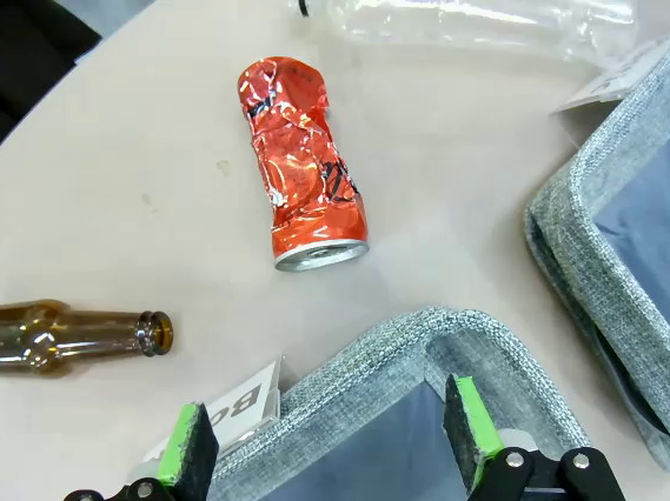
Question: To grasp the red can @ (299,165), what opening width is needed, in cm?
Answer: about 4.3 cm

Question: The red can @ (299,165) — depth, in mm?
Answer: about 220 mm

